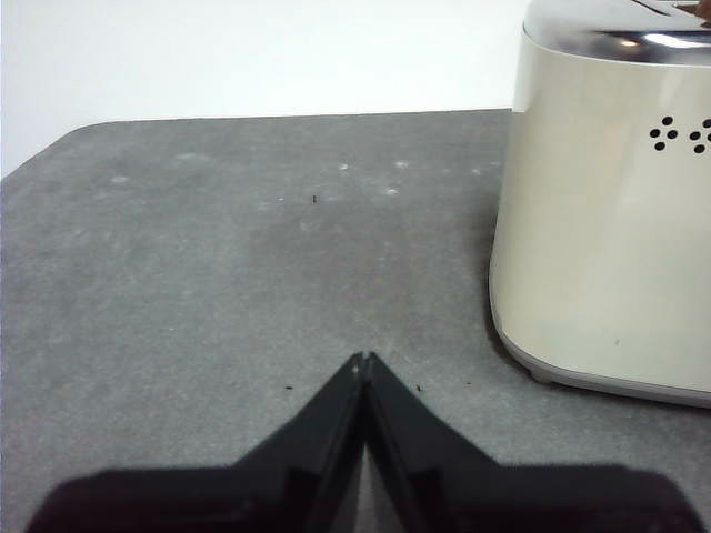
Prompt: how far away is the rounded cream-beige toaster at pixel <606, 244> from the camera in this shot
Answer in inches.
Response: 8.3

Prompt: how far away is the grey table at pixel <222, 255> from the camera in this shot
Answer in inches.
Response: 15.7

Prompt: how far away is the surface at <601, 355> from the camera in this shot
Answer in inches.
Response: 9.5

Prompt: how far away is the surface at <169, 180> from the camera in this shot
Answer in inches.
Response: 20.8

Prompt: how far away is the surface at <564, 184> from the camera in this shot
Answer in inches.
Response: 8.2

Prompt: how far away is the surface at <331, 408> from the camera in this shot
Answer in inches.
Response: 3.9

